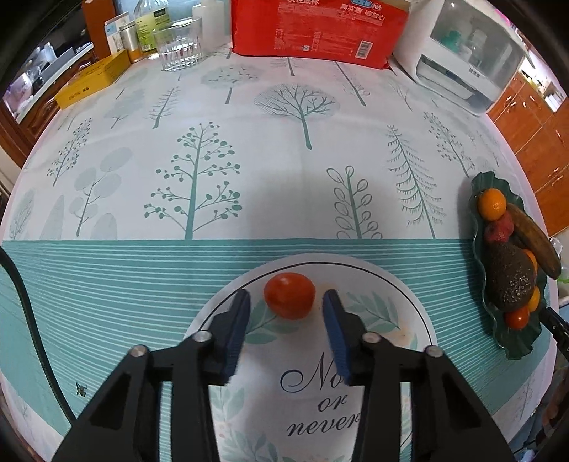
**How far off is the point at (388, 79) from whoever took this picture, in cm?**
27.3 cm

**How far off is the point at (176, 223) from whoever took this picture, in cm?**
15.2 cm

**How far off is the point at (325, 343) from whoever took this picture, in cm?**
13.1 cm

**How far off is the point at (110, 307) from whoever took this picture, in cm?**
12.4 cm

